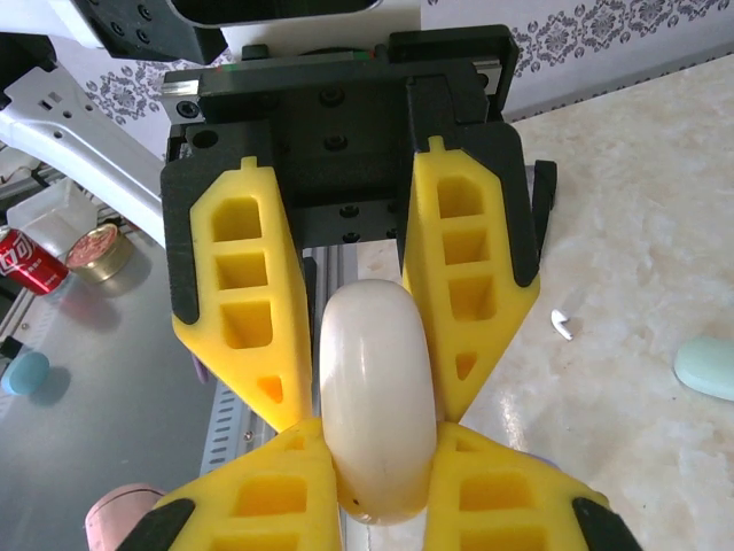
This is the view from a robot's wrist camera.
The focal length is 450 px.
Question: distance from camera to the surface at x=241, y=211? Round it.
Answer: ~0.10 meters

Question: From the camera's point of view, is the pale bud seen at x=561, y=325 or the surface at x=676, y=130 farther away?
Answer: The surface at x=676, y=130

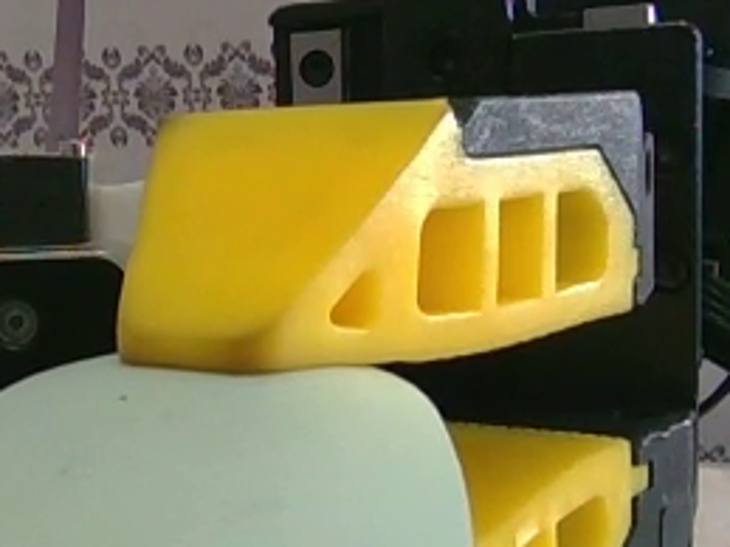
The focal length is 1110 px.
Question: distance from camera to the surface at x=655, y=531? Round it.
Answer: ~0.15 meters

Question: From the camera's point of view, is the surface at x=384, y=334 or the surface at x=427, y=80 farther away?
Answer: The surface at x=427, y=80

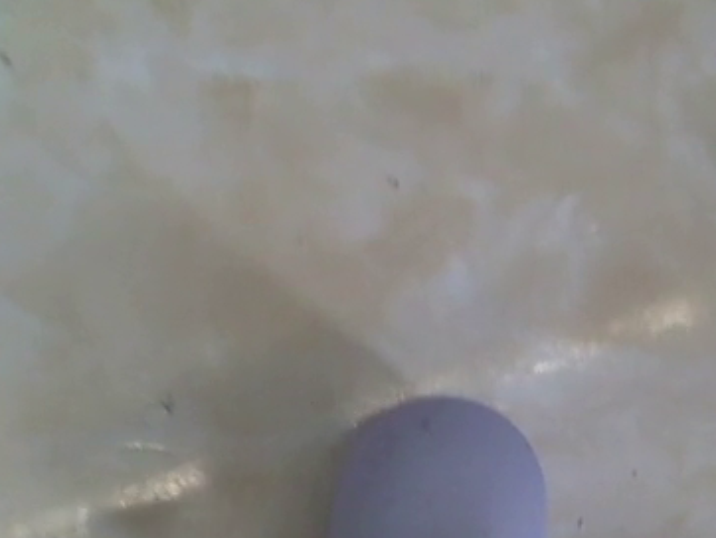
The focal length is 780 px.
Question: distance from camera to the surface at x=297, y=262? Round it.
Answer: ~0.17 meters

